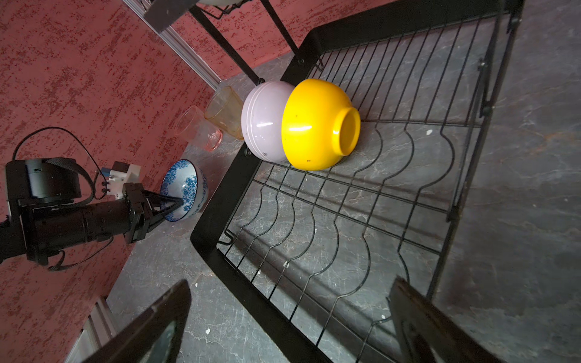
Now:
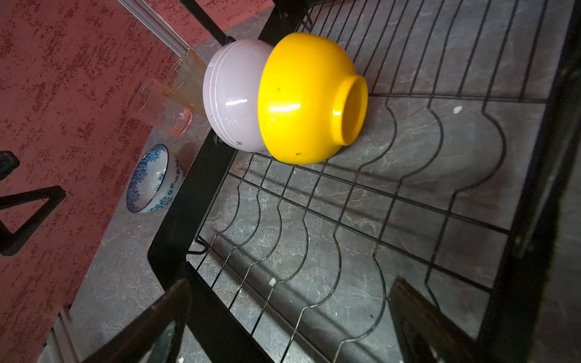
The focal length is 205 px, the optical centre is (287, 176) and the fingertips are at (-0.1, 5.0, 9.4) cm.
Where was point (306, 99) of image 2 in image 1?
[315, 123]
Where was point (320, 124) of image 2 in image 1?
[324, 139]
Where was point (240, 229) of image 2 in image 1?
[260, 225]
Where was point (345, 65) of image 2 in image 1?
[343, 100]
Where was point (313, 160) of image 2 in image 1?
[320, 167]
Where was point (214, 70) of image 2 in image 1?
[250, 102]
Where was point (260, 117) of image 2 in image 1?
[282, 134]
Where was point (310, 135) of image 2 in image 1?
[317, 148]
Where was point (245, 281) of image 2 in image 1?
[263, 264]
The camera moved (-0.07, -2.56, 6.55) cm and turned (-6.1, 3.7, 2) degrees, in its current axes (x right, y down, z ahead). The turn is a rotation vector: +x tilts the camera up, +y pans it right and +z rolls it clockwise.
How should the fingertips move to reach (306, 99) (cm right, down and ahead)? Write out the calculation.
Same point in image 1: (315, 123)
Lens distortion: small
Without the rotation = (315, 123) rotated by (6.1, -3.7, -2) degrees = (300, 99)
Disparity in x = 300 − 306 = -6 px, too small to triangulate
Estimated depth ≈ 14.7 cm
Right of the camera ≈ 1.4 cm
Down from the camera ≈ -5.2 cm
From the fingertips = (right, down, depth) − fingertips = (1.4, -5.2, 14.7) − (-0.1, 5.0, 9.4) = (1.5, -10.2, 5.3) cm
Would the fingertips close on that exact spot? no
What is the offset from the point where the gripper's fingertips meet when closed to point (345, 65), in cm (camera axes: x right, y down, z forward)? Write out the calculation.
Same point in image 1: (343, 100)
Lens distortion: small
Without the rotation = (343, 100) rotated by (6.1, -3.7, -2) degrees = (328, 74)
Disparity in x = 328 − 345 = -17 px
Pixels from centre = 328 − 287 = 41 px
Depth = (focal length × move right − pixels from centre × move ahead) ÷ disparity = (205 × (-0.07) − 41 × 6.55) ÷ (-17) = (-14.35 − 268.55) ÷ (-17) = -282.9 ÷ (-17) = 16.6 cm
Right of the camera ≈ 4.7 cm
Down from the camera ≈ -8.5 cm
From the fingertips = (right, down, depth) − fingertips = (4.7, -8.5, 16.6) − (-0.1, 5.0, 9.4) = (4.8, -13.5, 7.2) cm
Would the fingertips close on that exact spot? no
